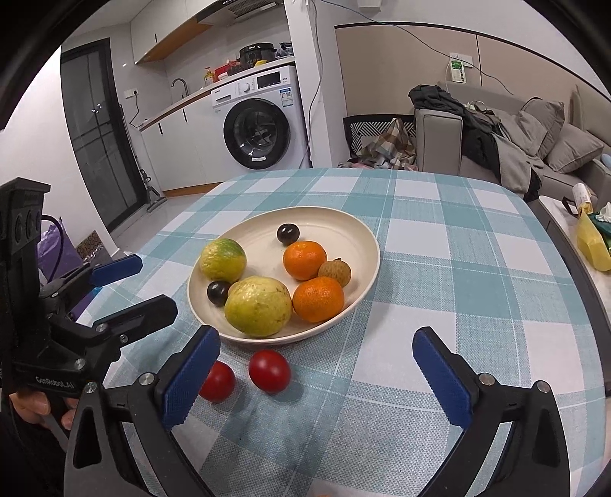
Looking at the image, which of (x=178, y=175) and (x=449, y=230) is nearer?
(x=449, y=230)

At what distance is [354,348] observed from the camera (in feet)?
0.56

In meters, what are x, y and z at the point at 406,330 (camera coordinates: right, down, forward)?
(0.073, 0.053, 0.176)

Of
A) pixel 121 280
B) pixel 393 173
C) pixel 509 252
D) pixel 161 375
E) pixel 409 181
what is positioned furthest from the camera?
pixel 393 173

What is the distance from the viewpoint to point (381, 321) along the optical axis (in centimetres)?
18.6

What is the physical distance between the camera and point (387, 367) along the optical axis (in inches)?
6.12

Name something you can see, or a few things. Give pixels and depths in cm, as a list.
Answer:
- cream plate [354,233]: 25.7 cm

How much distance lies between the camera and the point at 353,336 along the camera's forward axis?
0.18 metres

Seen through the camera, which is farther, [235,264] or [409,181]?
[409,181]

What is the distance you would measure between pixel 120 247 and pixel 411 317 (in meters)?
2.15

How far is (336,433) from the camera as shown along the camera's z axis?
0.407 feet

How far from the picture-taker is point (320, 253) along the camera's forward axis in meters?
0.22

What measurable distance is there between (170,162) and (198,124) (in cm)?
58.8

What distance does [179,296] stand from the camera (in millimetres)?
245

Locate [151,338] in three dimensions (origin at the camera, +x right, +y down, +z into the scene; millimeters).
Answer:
(-179, 79, 200)

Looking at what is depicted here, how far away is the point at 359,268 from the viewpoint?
228mm

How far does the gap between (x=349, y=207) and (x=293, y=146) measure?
1.13 m

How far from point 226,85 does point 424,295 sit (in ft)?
5.22
